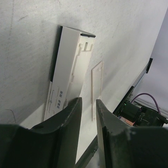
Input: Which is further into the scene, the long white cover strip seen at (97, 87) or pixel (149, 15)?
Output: That's pixel (149, 15).
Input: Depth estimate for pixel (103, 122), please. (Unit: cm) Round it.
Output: Roughly 8 cm.
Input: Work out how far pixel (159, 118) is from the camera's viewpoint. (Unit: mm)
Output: The camera is 422 mm from pixel (159, 118).
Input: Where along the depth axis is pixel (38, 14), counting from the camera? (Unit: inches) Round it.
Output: I'd say 4 in.
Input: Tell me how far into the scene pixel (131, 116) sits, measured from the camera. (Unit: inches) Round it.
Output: The camera is 18 in from pixel (131, 116).
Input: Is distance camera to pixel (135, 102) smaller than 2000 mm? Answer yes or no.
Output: Yes
